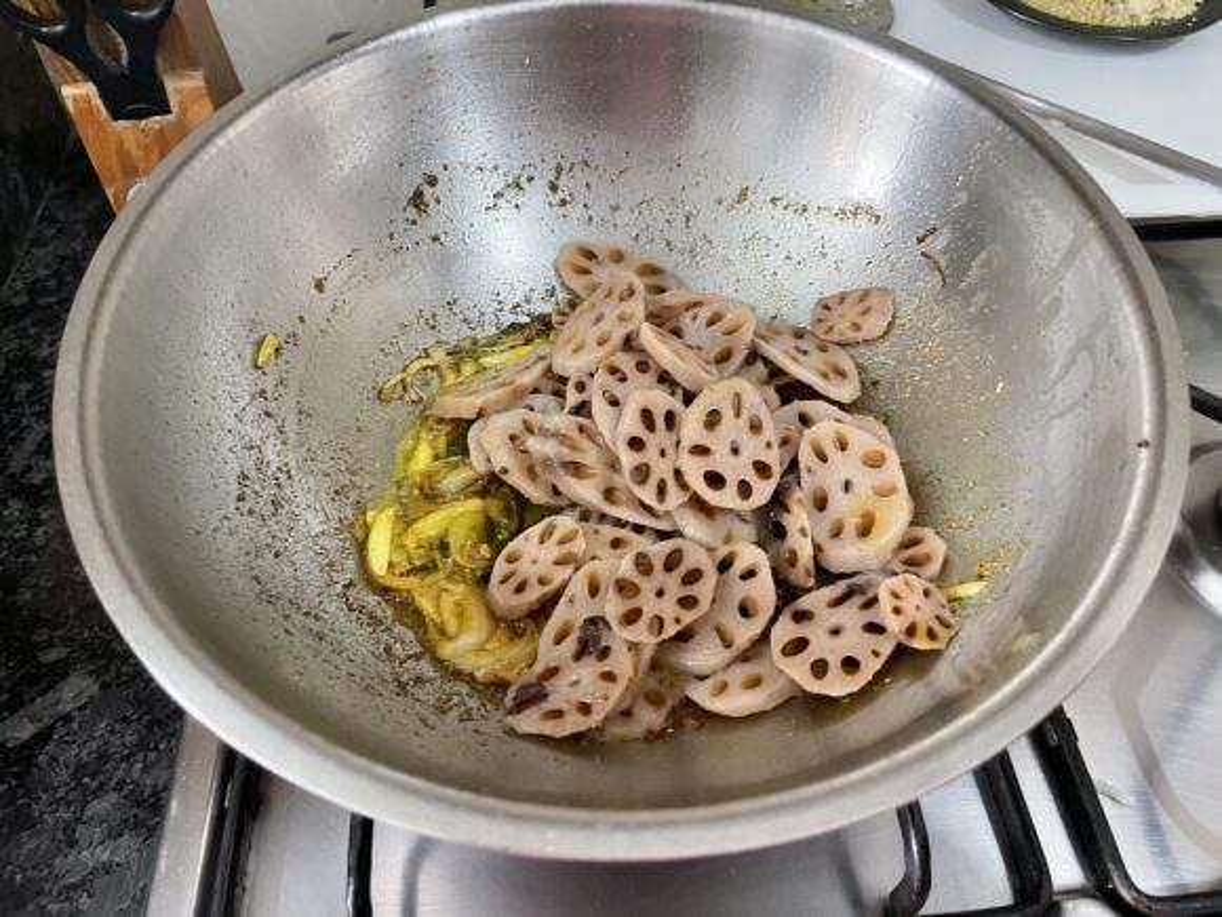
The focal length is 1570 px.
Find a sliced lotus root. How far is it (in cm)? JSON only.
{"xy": [574, 665], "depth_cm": 55.2}
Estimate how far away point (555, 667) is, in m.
0.554
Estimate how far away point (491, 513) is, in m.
0.629
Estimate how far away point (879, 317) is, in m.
0.655
